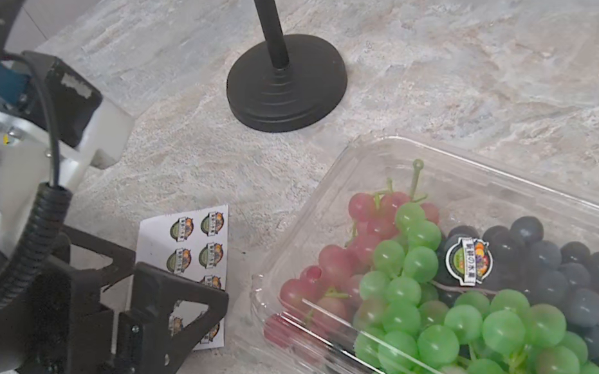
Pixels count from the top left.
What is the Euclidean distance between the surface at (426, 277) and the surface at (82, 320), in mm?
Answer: 170 mm.
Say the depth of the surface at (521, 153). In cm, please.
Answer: 33.9 cm.
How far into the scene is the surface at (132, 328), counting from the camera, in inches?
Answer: 8.8 in.
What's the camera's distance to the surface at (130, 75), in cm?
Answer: 52.3 cm.
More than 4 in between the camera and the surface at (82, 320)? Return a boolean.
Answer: True
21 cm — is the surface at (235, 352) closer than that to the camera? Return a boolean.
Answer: False
